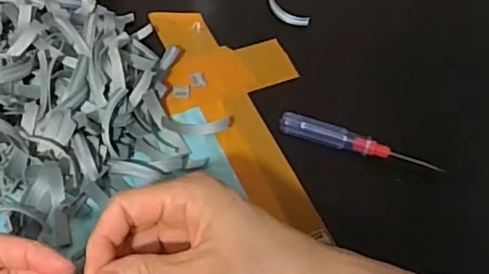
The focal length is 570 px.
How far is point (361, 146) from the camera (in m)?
0.421
